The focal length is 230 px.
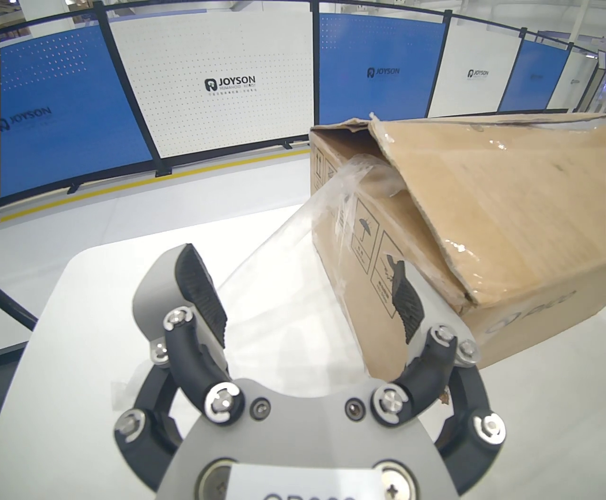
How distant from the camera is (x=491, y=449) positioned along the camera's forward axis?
6.1 cm

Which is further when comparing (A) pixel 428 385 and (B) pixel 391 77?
(B) pixel 391 77

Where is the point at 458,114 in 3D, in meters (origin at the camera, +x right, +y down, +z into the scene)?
(1.903, -1.744, 2.794)

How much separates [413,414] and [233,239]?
34.3 cm

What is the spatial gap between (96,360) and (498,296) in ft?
1.158

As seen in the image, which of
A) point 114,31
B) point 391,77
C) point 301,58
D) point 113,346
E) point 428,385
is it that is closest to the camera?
point 428,385

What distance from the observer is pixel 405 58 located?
7.021 feet

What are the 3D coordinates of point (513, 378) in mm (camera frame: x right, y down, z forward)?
(202, 128, 208)

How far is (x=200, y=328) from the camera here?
8.3cm

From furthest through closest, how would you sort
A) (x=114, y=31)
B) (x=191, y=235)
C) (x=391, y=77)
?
(x=391, y=77), (x=114, y=31), (x=191, y=235)

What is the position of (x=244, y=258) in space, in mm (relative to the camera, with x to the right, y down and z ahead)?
(-95, 13, 332)

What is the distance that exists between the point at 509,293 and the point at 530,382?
0.688 ft

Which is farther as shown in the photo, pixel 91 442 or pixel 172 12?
pixel 172 12

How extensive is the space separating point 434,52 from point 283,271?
3111 mm

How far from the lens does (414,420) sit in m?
0.063

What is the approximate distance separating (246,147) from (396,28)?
1.755 m

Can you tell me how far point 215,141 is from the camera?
195.7cm

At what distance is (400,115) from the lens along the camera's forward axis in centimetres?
250.9

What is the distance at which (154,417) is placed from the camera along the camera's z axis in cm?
7.0

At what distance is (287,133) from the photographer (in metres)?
2.163

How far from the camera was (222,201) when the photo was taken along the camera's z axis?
158.2 centimetres

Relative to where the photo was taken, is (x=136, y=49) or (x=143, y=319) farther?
(x=136, y=49)

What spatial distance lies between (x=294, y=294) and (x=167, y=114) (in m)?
2.107
